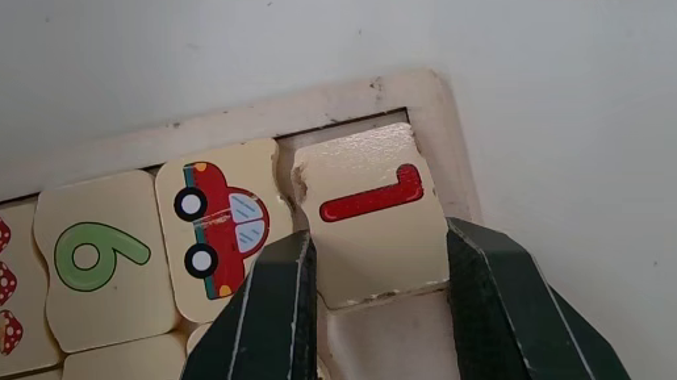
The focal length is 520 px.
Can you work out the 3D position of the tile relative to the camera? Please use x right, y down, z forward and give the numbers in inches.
[-2.0, 0.2, 4.4]

